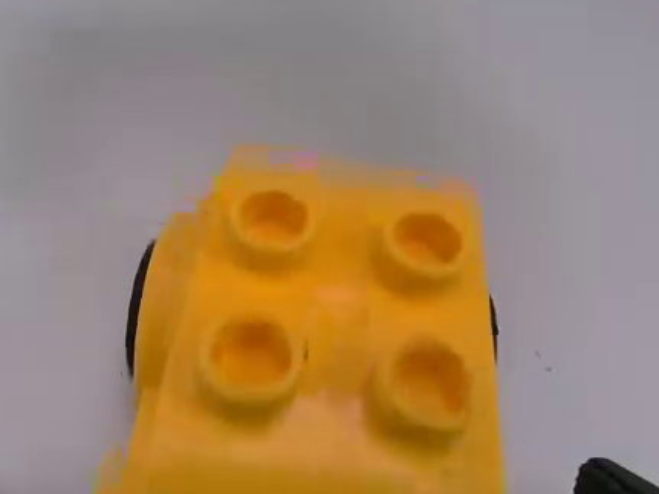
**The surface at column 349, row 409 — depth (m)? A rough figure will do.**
0.06 m, roughly.

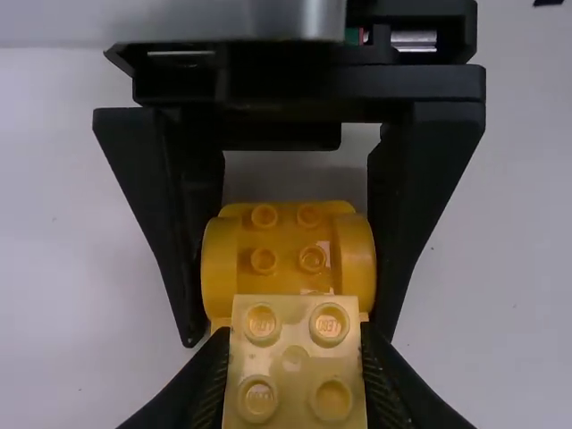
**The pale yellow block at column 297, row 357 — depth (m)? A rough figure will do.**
0.08 m, roughly.

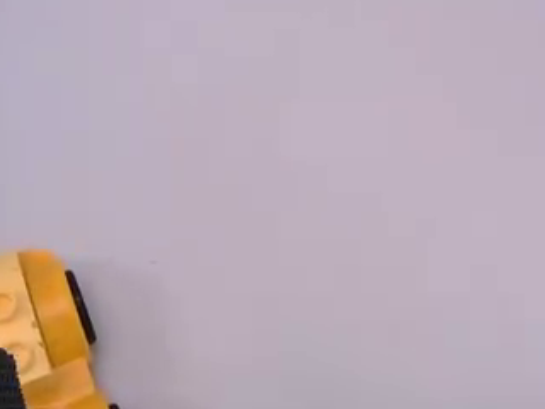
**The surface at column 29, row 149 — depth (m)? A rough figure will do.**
0.27 m, roughly.

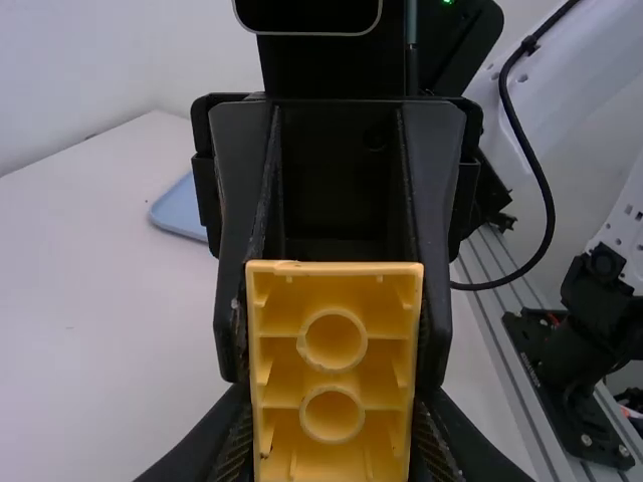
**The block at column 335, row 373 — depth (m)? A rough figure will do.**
0.07 m, roughly.

